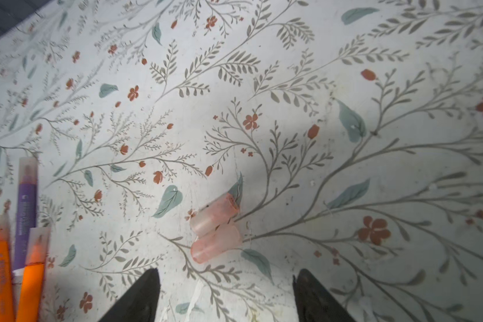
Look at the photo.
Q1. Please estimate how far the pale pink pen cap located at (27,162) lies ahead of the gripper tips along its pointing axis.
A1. approximately 16.2 cm

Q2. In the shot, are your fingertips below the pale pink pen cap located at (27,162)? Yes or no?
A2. yes

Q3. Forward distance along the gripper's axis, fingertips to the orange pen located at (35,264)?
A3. approximately 7.7 cm

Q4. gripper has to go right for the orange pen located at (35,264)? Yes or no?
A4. no

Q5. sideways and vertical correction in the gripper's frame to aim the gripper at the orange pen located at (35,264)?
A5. 20.5 cm left, then 8.6 cm down

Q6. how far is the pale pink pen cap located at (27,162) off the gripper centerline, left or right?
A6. 25.9 cm left

